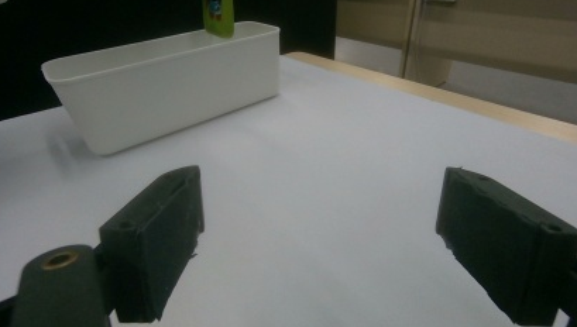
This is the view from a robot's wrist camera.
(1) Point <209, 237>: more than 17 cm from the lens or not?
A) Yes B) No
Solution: A
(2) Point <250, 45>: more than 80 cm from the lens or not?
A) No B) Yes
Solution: A
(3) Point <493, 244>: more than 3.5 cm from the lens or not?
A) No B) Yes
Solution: B
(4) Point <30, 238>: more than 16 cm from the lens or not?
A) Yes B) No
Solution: A
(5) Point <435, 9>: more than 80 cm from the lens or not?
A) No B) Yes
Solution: B
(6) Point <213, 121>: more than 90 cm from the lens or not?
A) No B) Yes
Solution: A
